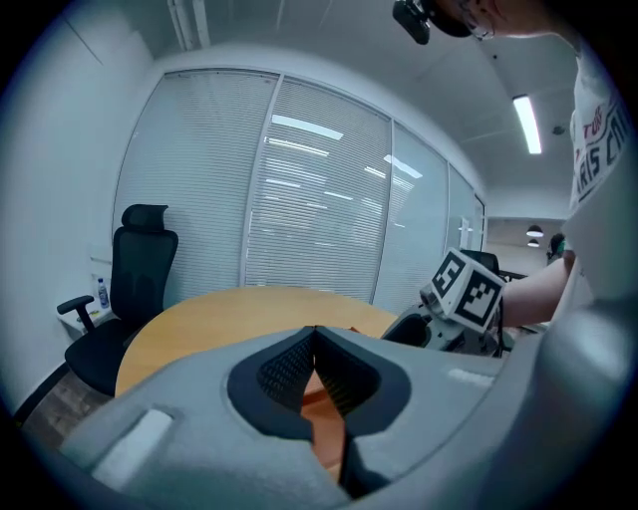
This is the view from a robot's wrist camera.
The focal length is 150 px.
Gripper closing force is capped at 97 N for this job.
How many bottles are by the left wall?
Just one

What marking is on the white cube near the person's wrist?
It has black and white square marker patterns on its faces.

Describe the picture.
A wide-angle view past a gripper's dark jaws shows a wooden table in an office room, with a black chair, glass panels with blinds, and a person at the right holding a device with a marker cube.

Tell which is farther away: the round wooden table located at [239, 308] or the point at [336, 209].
point at [336, 209]

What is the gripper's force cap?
97 N

